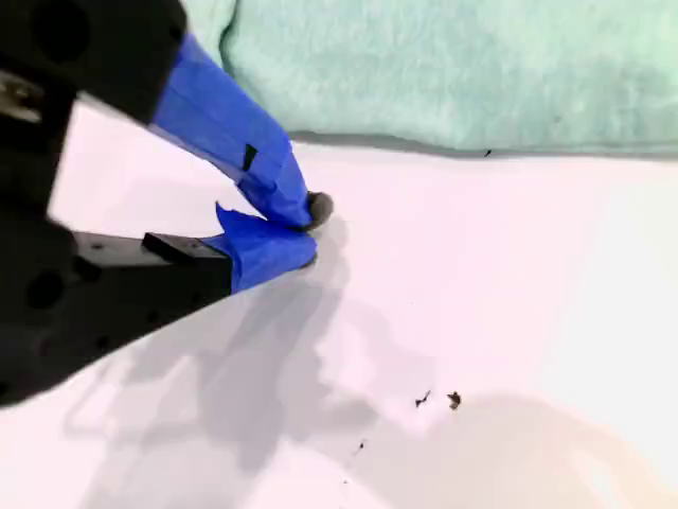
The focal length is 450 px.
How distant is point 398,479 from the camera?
0.355 ft
